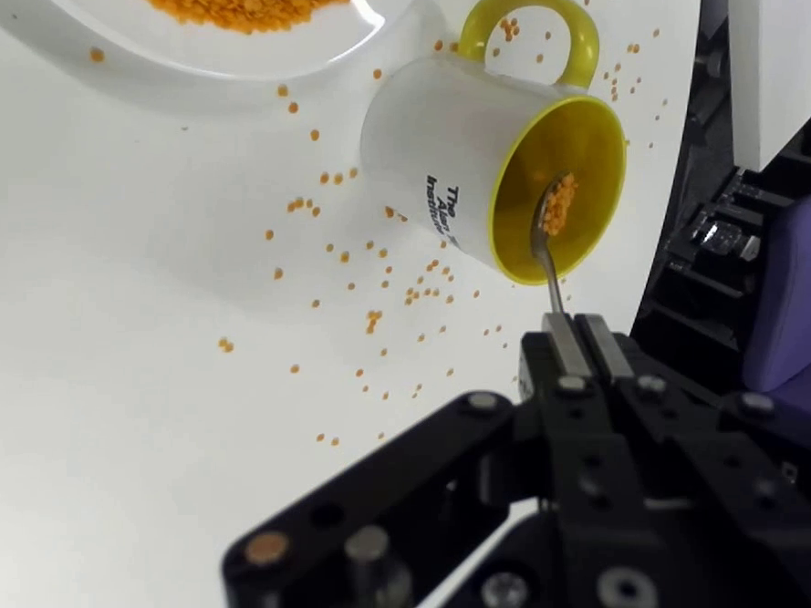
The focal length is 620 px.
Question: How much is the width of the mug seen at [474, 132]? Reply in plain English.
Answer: Something like 111 mm.

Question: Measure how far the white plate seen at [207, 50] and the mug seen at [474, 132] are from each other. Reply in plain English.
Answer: Straight line: 101 mm.

